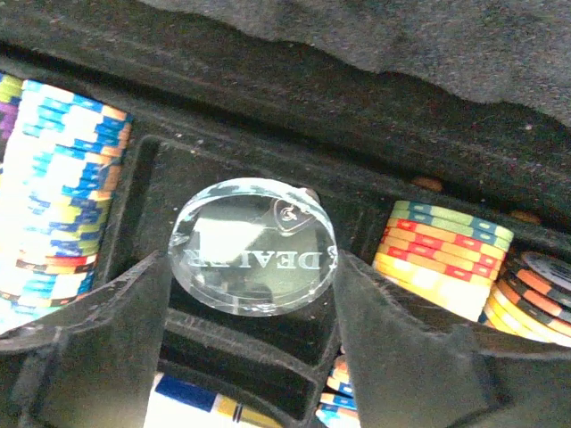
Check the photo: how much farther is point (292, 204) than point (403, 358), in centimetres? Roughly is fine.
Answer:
4 cm
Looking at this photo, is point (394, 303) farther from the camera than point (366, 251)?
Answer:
No
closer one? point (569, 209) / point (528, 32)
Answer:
Point (528, 32)
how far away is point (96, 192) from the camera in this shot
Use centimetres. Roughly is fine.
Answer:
14 cm
